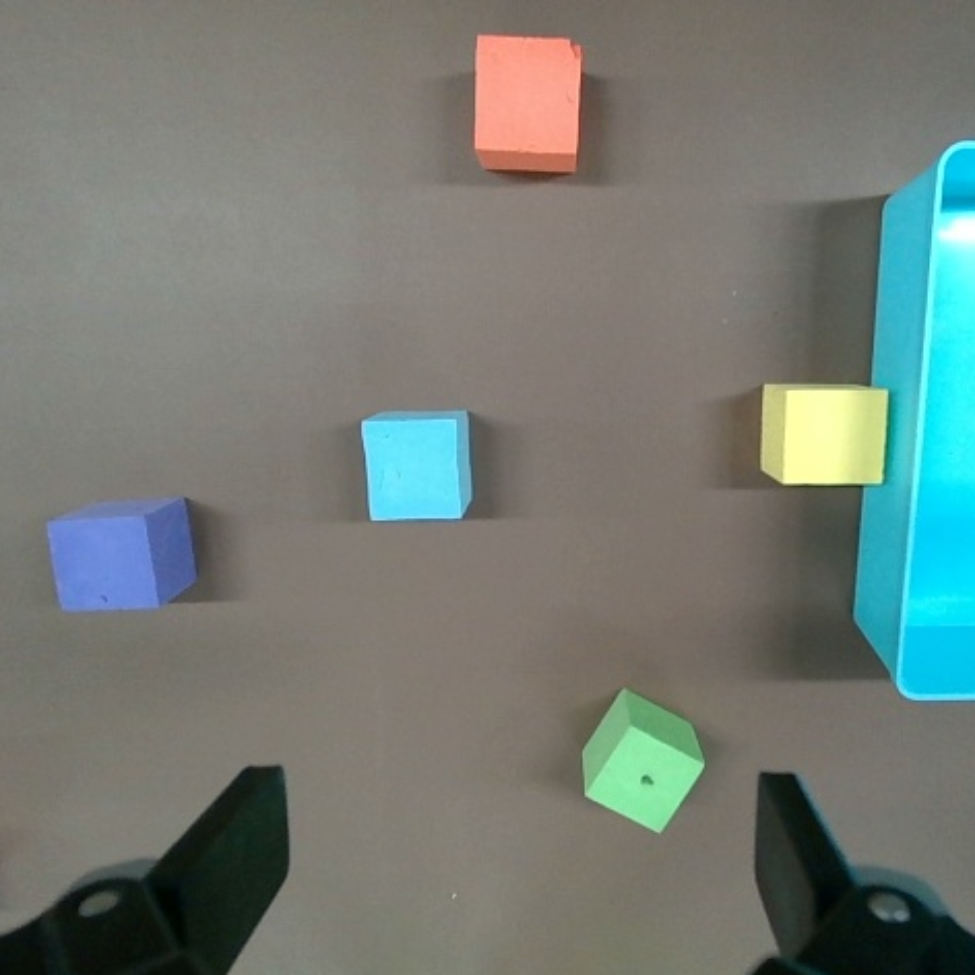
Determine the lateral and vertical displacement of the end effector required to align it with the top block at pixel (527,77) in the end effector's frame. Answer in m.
left by 0.017 m; up by 0.264 m

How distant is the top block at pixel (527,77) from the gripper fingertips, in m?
0.415 m

